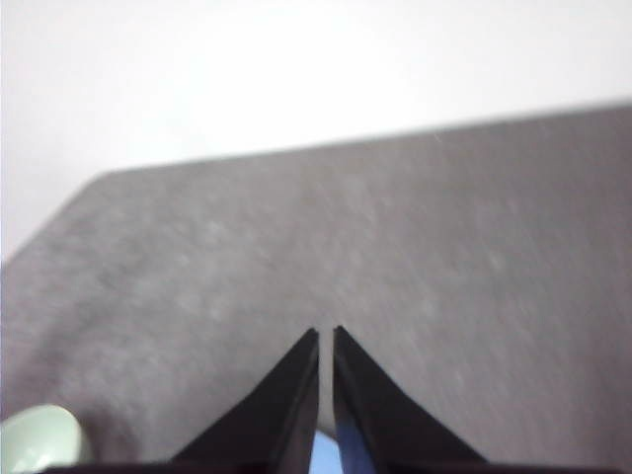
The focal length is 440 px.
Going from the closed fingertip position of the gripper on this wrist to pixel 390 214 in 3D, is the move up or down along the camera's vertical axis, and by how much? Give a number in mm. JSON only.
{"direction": "up", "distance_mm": 57}

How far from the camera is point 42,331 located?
0.623 m

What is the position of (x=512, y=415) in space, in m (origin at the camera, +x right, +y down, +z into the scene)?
(0.147, 0.141, 0.351)

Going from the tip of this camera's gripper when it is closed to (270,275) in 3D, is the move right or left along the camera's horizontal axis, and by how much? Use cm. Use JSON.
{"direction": "left", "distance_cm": 7.0}

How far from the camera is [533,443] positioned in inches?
13.04

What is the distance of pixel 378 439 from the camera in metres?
0.071

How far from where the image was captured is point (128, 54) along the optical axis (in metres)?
0.766

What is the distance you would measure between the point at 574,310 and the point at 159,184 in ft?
2.417

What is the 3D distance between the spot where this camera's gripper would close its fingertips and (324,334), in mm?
354

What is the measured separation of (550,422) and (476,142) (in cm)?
41.6

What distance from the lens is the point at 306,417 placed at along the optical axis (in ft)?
0.313

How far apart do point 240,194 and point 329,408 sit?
436 millimetres

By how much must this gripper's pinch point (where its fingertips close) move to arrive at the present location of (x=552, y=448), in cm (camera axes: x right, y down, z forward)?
(16.5, 12.6, 20.2)

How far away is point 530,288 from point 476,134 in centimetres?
30.4

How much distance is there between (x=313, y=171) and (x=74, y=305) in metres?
0.409

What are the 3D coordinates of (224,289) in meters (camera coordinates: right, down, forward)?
(-0.128, 0.070, 0.572)

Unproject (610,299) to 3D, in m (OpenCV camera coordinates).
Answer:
(0.256, 0.057, 0.399)

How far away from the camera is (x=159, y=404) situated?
0.466 m

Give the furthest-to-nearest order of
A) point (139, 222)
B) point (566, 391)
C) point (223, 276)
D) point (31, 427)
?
point (139, 222)
point (223, 276)
point (31, 427)
point (566, 391)

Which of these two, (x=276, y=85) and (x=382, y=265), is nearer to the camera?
(x=382, y=265)

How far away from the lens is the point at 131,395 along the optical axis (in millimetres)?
486

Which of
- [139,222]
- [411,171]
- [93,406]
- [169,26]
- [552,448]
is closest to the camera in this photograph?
[552,448]

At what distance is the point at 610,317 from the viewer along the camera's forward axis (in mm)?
387

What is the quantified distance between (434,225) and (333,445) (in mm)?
292

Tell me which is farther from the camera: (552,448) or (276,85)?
(276,85)

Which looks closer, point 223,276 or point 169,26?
point 223,276

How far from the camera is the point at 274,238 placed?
2.050ft
